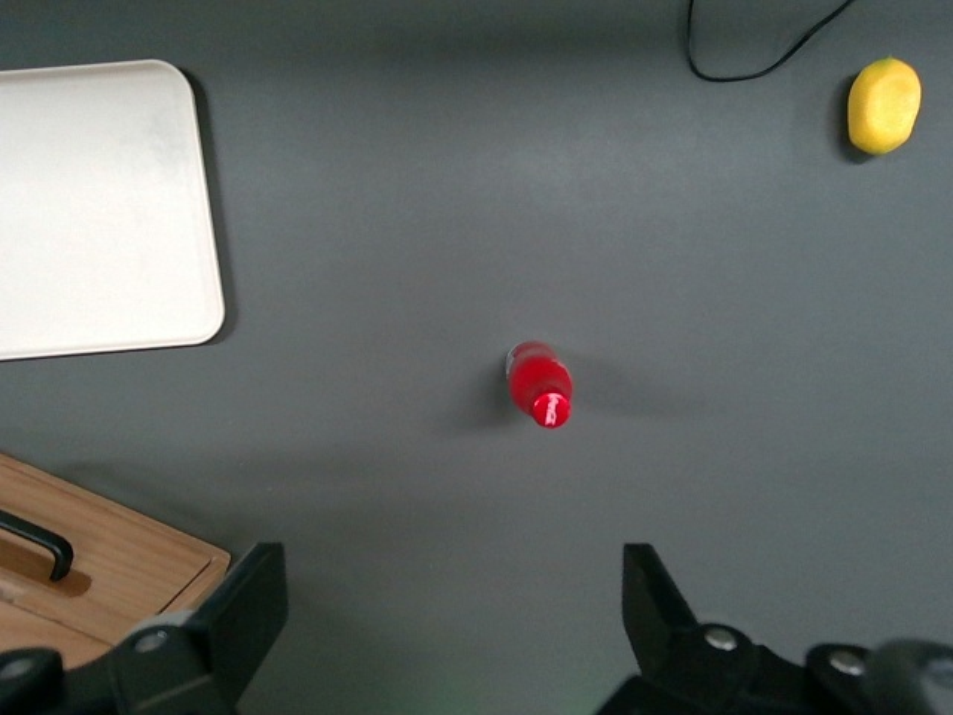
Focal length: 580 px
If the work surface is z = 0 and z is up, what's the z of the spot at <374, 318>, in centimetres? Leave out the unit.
0.0

